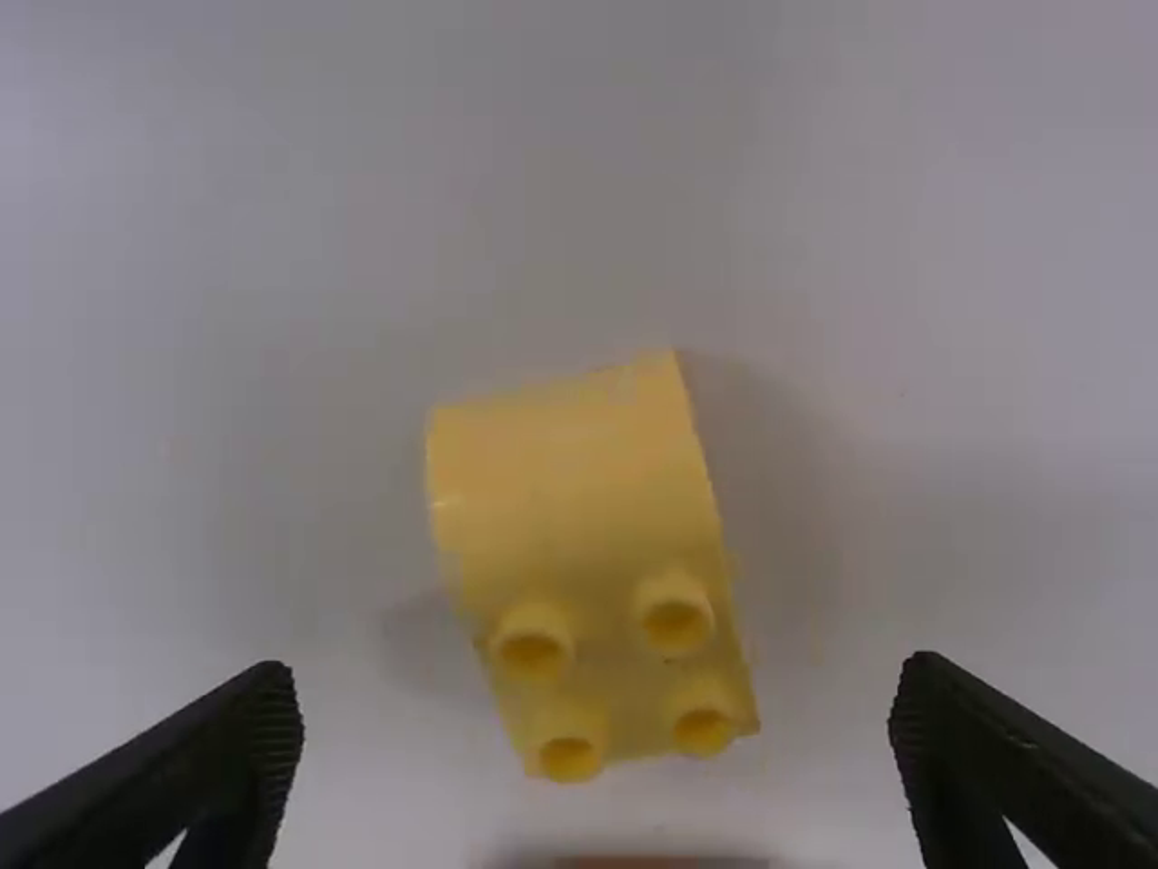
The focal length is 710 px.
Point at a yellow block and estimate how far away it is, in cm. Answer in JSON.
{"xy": [588, 525], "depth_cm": 7.9}
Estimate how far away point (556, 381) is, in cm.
9.5
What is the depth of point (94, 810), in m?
0.058
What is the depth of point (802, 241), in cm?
8.8
